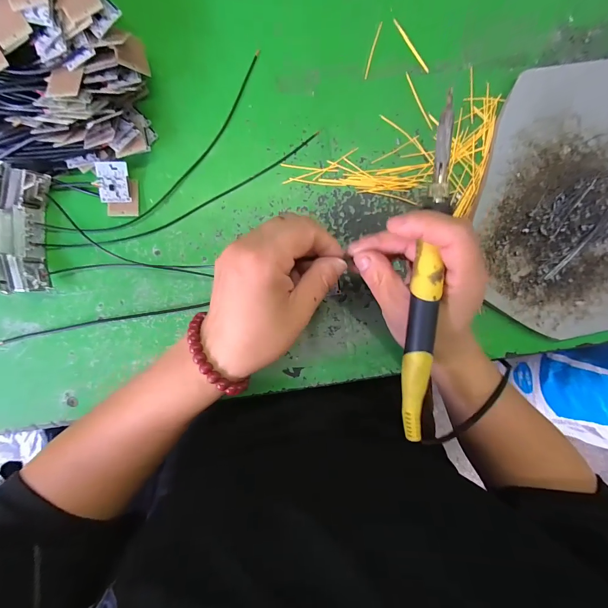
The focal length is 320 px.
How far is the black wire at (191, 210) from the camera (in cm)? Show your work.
Edge pixels: (49, 228), (317, 134)
Physical span ≈ 24.9 cm
Span in pixels = √((317 − 49)² + (228 − 134)²) = 284 px
Distance = focal length × physical span ÷ span in pixels = 320 × 24.9 ÷ 284 = 28.1 cm
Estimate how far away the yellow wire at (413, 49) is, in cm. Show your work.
Edge pixels: (393, 19), (428, 73)
Physical span ≈ 6.0 cm
Span in pixels = √((428 − 393)² + (73 − 19)²) = 64 px
Distance = focal length × physical span ÷ span in pixels = 320 × 6.0 ÷ 64 = 30.0 cm
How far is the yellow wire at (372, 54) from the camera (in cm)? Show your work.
Edge pixels: (381, 21), (364, 79)
Physical span ≈ 5.6 cm
Span in pixels = √((381 − 364)² + (79 − 21)²) = 60 px
Distance = focal length × physical span ÷ span in pixels = 320 × 5.6 ÷ 60 = 29.9 cm
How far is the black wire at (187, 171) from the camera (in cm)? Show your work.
Edge pixels: (57, 188), (259, 55)
Physical span ≈ 21.1 cm
Span in pixels = √((259 − 57)² + (188 − 55)²) = 242 px
Distance = focal length × physical span ÷ span in pixels = 320 × 21.1 ÷ 242 = 27.9 cm
